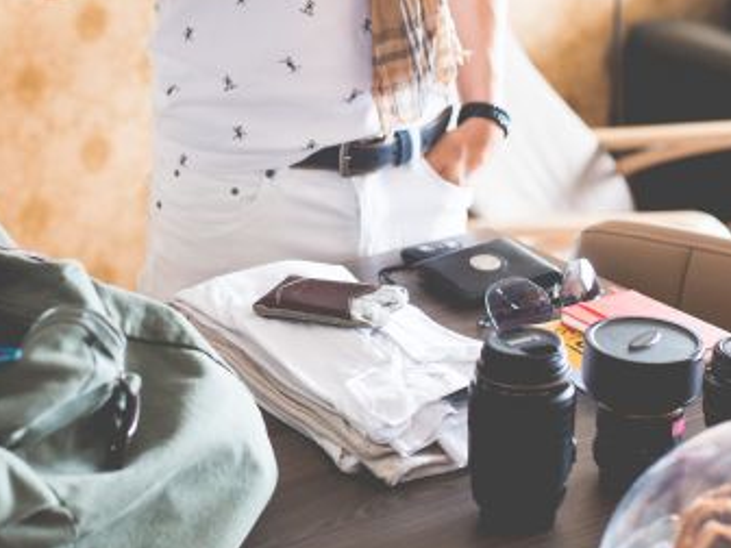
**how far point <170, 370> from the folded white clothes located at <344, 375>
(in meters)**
I'd say 0.22m.

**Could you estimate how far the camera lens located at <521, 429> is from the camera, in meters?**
1.86m from the camera.

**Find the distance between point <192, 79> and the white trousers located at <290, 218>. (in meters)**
It's about 0.19m.

